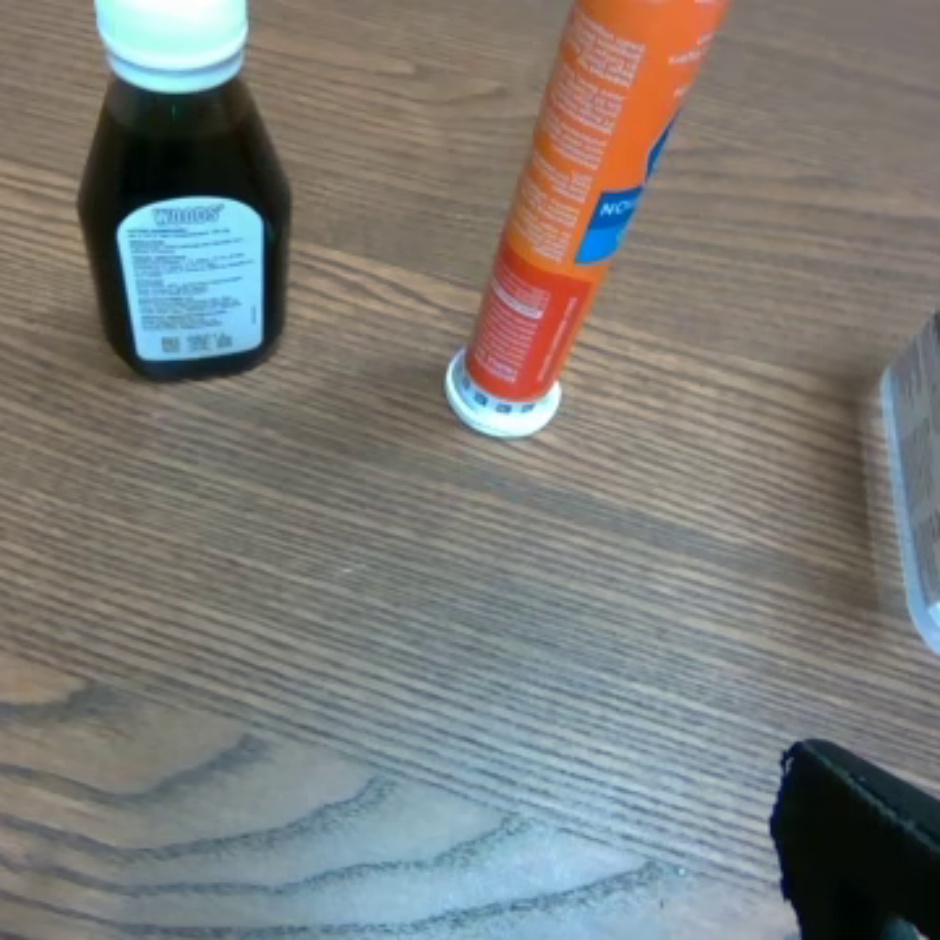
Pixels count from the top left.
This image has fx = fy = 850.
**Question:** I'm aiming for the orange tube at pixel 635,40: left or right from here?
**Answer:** Hmm, right.

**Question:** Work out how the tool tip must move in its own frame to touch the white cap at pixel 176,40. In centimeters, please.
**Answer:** The gripper should go 3.8 centimeters to the left, 7.6 centimeters up and 11.6 centimeters forward.

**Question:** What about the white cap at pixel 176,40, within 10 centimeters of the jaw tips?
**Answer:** no

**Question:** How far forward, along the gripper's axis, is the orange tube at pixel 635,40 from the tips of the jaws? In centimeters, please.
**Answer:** I'd say 10.1 centimeters.

